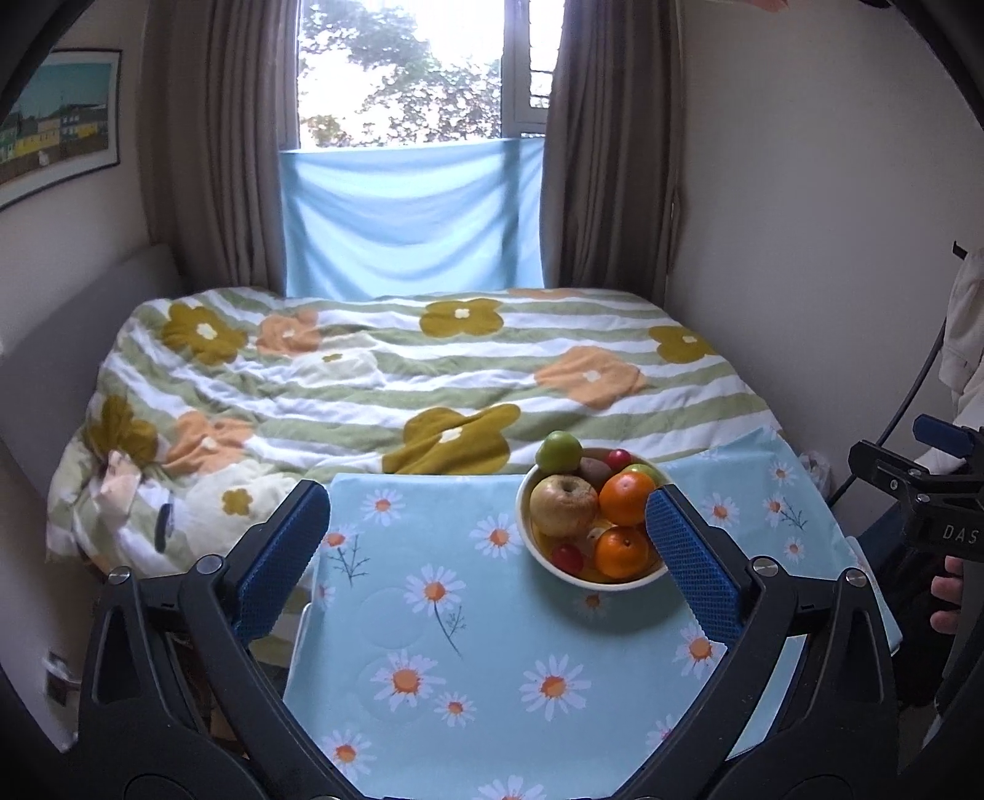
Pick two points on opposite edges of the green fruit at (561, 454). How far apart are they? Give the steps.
Actual size ≈ 4.8 cm
Edges: (539, 447), (580, 461)
Size in pixels = √((580 - 539)² + (461 - 447)²) = 43 px
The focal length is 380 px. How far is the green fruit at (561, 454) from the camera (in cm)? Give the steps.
Distance from the camera = focal length × actual size / size in pixels = 380 × 4.8 / 43 = 42.4 cm
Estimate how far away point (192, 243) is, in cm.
110.9
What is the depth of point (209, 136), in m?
0.903
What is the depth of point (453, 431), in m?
0.769
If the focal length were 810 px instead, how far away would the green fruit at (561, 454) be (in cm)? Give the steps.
Distance from the camera = focal length × actual size / size in pixels = 810 × 4.8 / 43 = 90.4 cm
